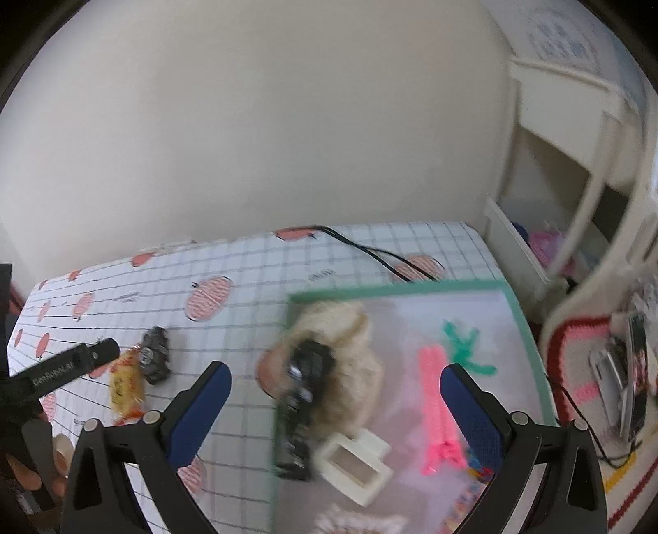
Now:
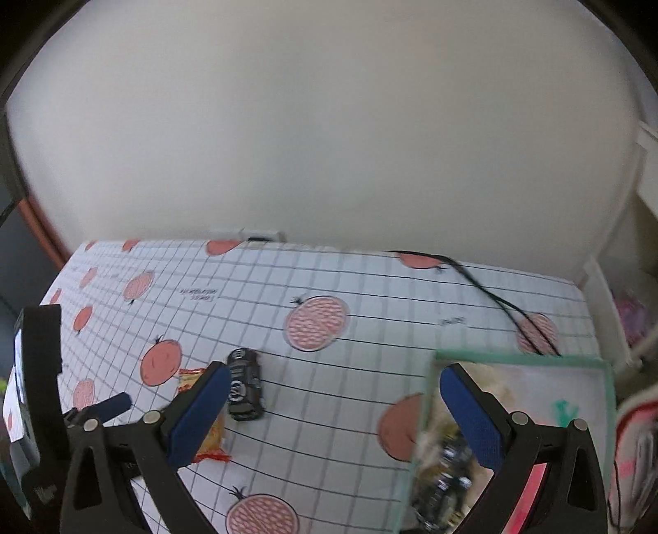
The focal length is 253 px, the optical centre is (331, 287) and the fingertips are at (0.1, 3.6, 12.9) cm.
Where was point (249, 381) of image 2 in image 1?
[156, 347]
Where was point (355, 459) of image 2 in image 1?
[239, 401]
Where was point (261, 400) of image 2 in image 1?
[167, 363]
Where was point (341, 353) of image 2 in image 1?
[226, 317]
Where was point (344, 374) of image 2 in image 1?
[228, 333]
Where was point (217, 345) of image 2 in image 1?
[139, 332]
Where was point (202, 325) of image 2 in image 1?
[128, 321]
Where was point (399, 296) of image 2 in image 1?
[274, 264]
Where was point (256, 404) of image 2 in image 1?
[161, 365]
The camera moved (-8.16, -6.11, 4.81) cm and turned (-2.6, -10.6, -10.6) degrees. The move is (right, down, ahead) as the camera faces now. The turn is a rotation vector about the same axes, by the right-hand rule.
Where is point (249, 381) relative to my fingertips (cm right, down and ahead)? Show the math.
Match in image 1: (156, 347)
Lens distortion: noticeable, but triangulation still works here
With the camera's turn undone = (156, 347) rotated by (2.6, 10.6, 10.6) degrees = (213, 304)
Disparity in y = 304 - 381 = -77 px
Pixels from centre = 304 - 287 = 17 px
Depth = (focal length * move down - pixels from centre * move ahead) / disparity = (253 * (-6.11) - 17 * 4.81) / (-77) = (-1545.83 - 81.77) / (-77) = -1627.6 / (-77) = 21.1 cm
Right of the camera ≈ -7.5 cm
Down from the camera ≈ 8.7 cm
From the fingertips = (right, down, depth) - fingertips = (-7.5, 8.7, 21.1) - (0.1, 3.6, 12.9) = (-7.6, 5.1, 8.2) cm
Would the fingertips close on that exact spot? no
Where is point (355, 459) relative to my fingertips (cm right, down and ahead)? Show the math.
Match in image 1: (239, 401)
Lens distortion: too large to triangulate
Estimated depth ≈ 17.5 cm
Right of the camera ≈ 2.0 cm
Down from the camera ≈ 14.3 cm
From the fingertips = (right, down, depth) - fingertips = (2.0, 14.3, 17.5) - (0.1, 3.6, 12.9) = (1.9, 10.7, 4.6) cm
Would the fingertips close on that exact spot? no
